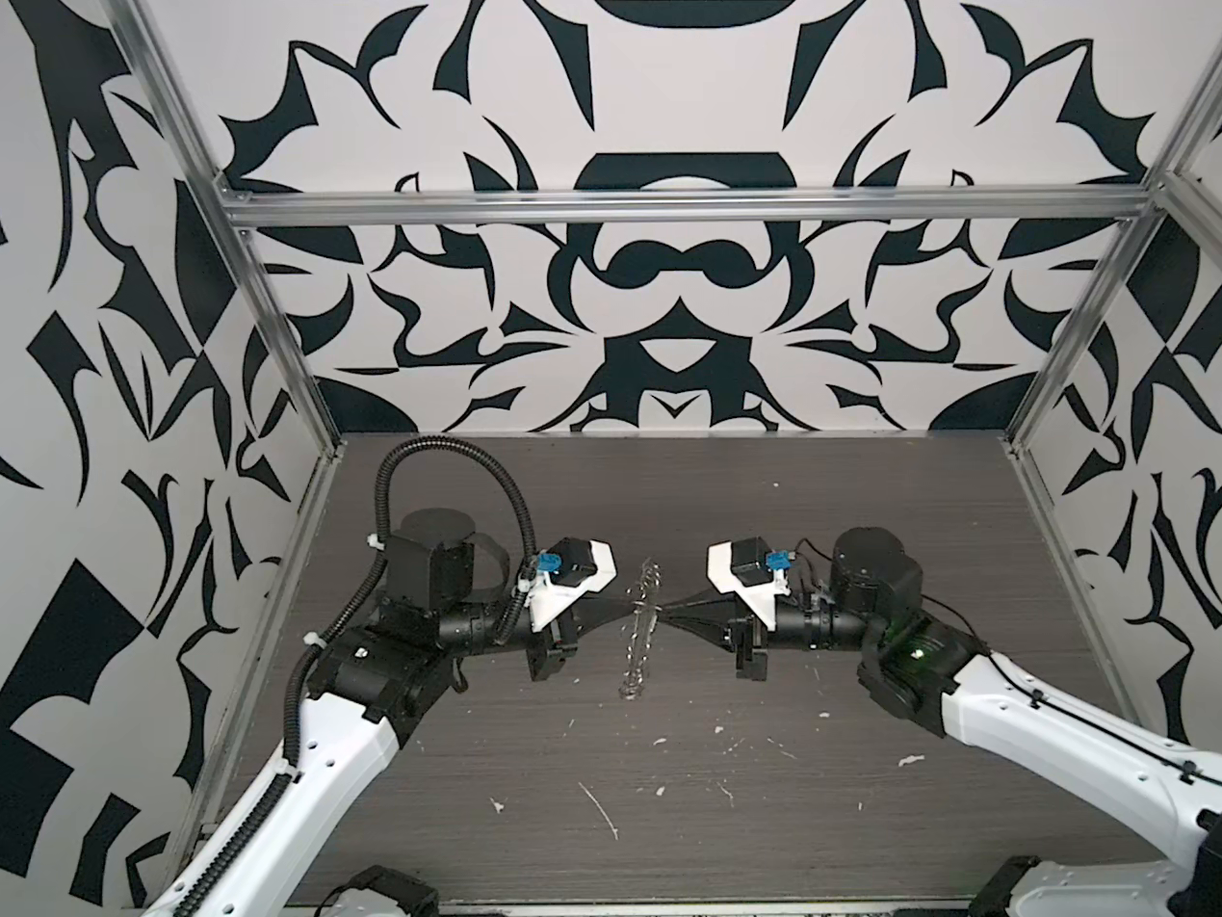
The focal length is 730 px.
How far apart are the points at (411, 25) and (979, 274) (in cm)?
80.6
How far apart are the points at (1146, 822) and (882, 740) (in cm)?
45.1
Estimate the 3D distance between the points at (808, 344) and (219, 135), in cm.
83.2
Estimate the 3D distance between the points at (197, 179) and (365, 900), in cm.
84.9
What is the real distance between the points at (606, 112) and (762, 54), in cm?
18.9
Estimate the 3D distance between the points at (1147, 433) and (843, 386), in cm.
43.0
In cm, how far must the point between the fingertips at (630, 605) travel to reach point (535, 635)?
10.4
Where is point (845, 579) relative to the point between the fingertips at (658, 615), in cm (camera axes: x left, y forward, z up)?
-15.0, -8.7, 4.2
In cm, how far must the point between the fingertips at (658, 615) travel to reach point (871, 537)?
20.6
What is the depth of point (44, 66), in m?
0.68
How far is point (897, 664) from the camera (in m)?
0.59
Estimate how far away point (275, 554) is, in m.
1.12
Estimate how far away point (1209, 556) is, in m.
0.87
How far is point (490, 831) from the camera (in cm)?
84.4
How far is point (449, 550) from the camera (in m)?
0.56
